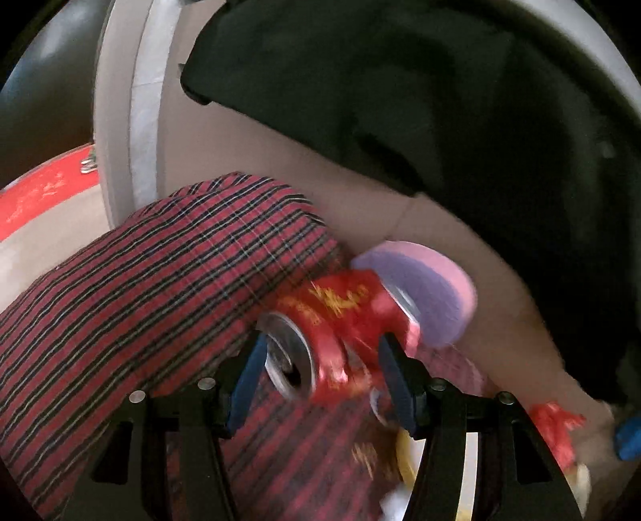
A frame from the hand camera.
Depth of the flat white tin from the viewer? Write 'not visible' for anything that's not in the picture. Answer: not visible
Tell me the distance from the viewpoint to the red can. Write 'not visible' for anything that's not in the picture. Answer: 11.3 cm
